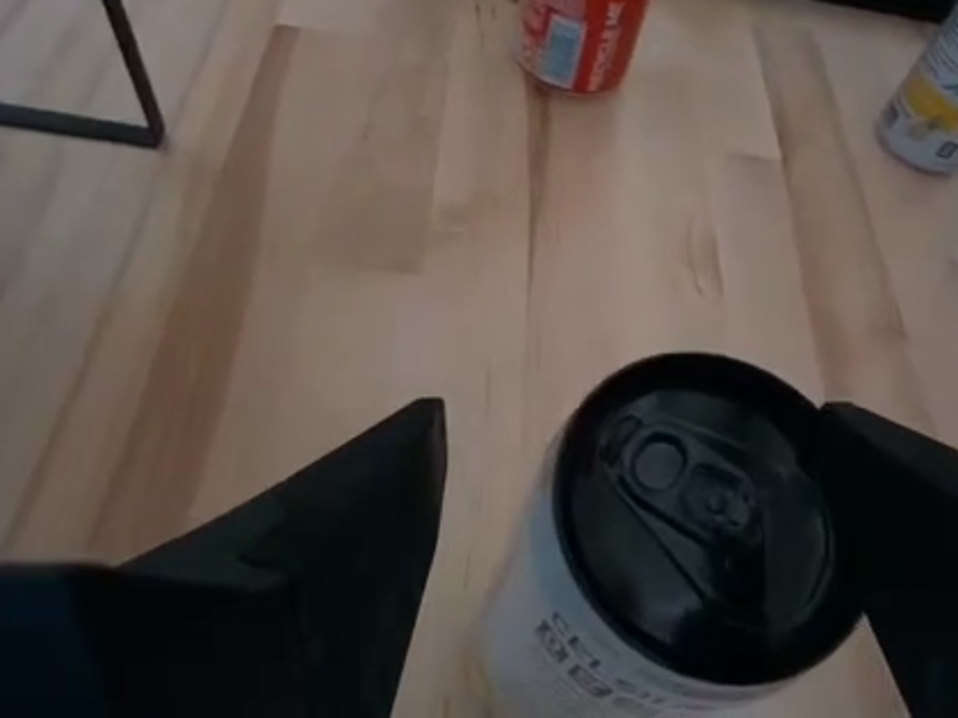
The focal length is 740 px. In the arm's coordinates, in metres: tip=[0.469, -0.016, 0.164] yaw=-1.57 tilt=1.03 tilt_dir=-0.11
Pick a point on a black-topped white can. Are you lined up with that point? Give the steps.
Black-topped white can: at (694, 525)
Going straight down, the gripper lands at: (631, 483)
Offset right in the image: about 0.010 m
Offset up in the image: about -0.006 m
Image right, in the arm's axes = (cos(yaw), sin(yaw)) = (cos(-1.57), sin(-1.57)) = (0.001, -1.000)
Image up, in the arm's axes = (-sin(yaw), cos(yaw)) = (1.000, 0.001)
Move = offset right * image right + offset up * image up = 0.010 * (0.001, -1.000) + (-0.006) * (1.000, 0.001) = (-0.006, -0.010) m
Target = tip + move = (0.469, -0.016) + (-0.006, -0.010) = (0.463, -0.026) m
Distance to move = sqrt((-0.006)^2 + (-0.010)^2) = 0.012 m
Lined up (within 0.02 m)? 0.012 < 0.02, so yes
